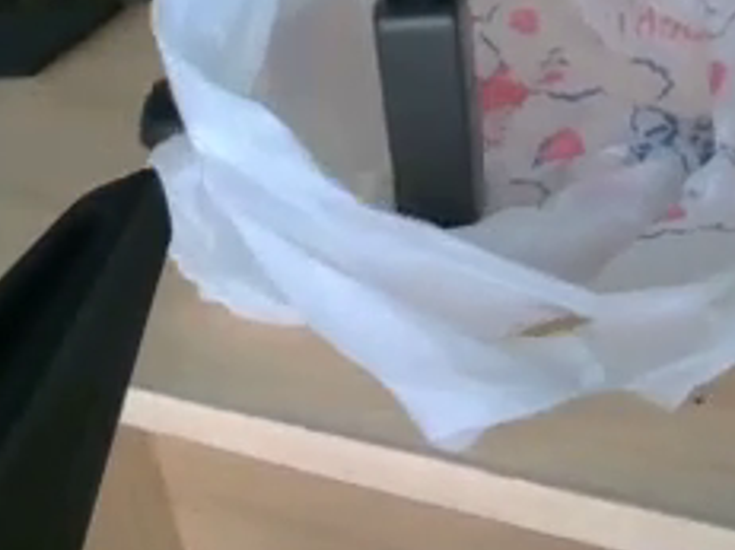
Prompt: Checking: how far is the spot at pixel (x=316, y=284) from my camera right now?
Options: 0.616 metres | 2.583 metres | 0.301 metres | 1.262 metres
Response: 0.301 metres

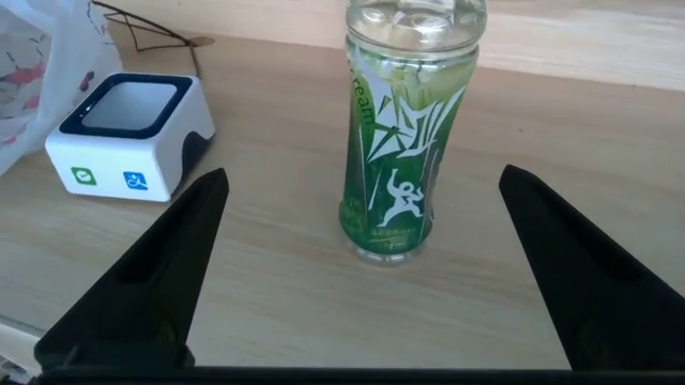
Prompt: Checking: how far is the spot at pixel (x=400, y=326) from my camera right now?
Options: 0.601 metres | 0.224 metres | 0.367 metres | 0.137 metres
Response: 0.224 metres

